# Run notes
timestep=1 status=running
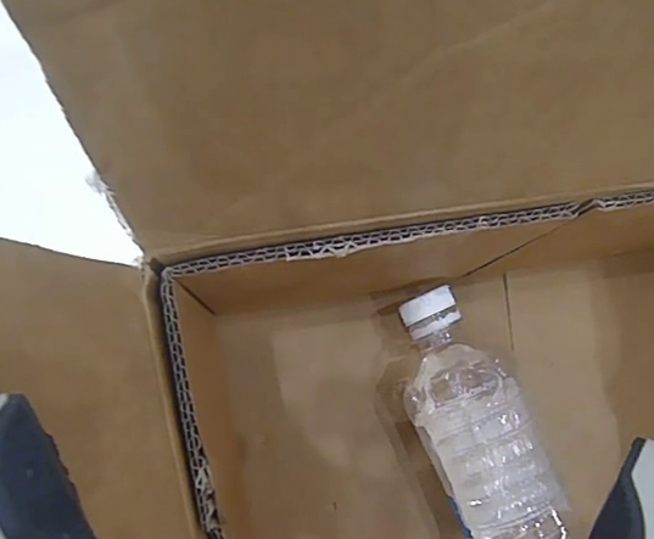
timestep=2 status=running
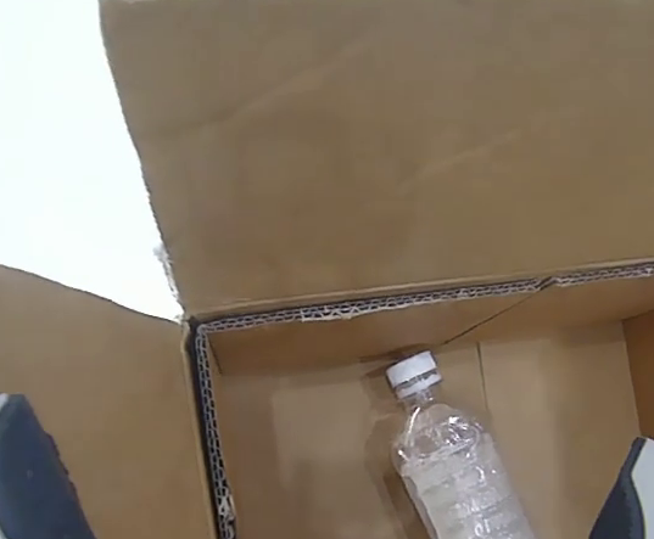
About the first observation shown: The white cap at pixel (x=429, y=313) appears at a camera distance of 32 cm.
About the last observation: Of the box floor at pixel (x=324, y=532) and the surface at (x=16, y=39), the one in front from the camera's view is the box floor at pixel (x=324, y=532).
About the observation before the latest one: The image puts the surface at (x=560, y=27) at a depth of 14 cm.
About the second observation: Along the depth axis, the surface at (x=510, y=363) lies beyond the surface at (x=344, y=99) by 24 cm.
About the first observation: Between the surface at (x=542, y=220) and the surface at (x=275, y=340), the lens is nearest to the surface at (x=542, y=220).
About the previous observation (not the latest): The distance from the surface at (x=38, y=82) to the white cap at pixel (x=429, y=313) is 25 cm.
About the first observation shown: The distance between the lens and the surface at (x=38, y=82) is 36 cm.
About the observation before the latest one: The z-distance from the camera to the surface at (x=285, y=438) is 33 cm.
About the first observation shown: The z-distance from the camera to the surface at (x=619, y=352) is 36 cm.
